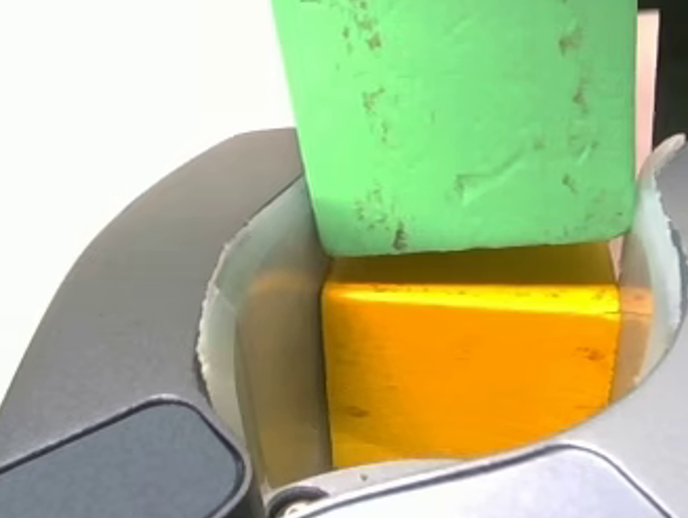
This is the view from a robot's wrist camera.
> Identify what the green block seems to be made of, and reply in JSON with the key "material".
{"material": "painted wood"}
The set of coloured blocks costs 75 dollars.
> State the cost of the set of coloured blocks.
75 dollars
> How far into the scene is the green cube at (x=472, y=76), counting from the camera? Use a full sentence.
The green cube at (x=472, y=76) appears at a camera distance of 89 millimeters.
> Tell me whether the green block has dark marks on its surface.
Yes, the green block has several dark marks on it.
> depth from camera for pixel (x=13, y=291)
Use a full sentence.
The camera is separated from pixel (x=13, y=291) by 244 millimeters.
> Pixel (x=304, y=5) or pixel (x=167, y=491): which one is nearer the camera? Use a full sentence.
Of pixel (x=167, y=491) and pixel (x=304, y=5), the one nearer the lens is pixel (x=167, y=491).
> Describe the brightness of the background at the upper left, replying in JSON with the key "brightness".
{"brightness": "very bright, overexposed white"}
